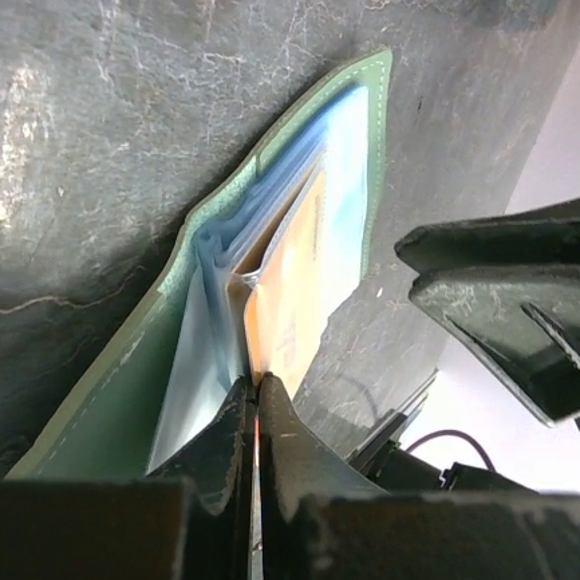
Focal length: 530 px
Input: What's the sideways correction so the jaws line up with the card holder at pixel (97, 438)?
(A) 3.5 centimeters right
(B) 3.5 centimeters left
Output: (B)
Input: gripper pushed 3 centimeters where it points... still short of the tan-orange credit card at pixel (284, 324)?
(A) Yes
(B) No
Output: (B)
